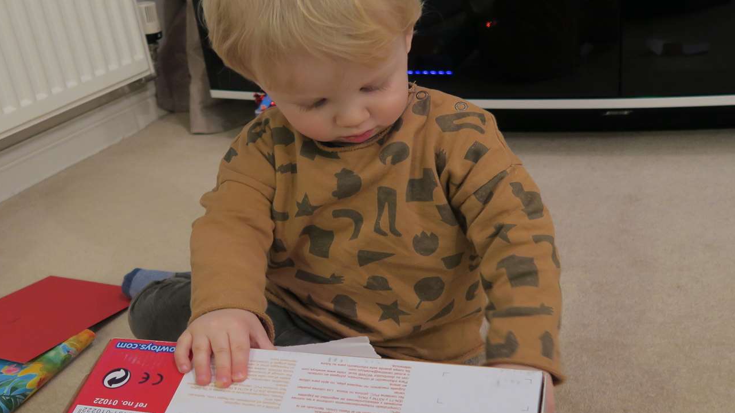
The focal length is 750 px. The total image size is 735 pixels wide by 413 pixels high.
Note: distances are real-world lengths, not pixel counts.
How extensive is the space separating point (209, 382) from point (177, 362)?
1.3 inches

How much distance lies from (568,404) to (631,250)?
347mm

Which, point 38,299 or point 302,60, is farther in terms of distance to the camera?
point 38,299

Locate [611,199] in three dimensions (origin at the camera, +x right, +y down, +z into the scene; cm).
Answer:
(40, -1, 121)

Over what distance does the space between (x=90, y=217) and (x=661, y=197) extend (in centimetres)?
98

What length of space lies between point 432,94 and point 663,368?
41 centimetres

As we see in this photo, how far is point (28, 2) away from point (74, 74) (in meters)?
0.16

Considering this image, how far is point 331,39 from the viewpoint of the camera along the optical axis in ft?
1.90

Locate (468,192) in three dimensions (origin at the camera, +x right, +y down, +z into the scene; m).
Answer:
(0.09, -0.01, 0.66)

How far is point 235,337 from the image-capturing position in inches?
22.9

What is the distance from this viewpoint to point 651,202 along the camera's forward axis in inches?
46.9

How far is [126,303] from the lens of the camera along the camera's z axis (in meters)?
1.06

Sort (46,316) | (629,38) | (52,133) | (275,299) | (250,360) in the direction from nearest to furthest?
(250,360) < (275,299) < (46,316) < (629,38) < (52,133)

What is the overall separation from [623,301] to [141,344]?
2.05 ft

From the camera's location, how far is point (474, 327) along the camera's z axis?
0.82 metres

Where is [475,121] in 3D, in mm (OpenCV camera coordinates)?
(99, -78, 684)

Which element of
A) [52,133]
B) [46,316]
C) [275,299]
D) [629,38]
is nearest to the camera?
[275,299]

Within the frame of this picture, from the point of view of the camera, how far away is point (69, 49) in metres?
1.43

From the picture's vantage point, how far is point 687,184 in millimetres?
1233

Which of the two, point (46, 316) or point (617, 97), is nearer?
point (46, 316)

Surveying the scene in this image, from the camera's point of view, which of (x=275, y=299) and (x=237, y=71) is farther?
(x=275, y=299)

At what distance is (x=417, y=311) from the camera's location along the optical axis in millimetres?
737

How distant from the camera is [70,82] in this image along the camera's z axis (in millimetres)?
1449
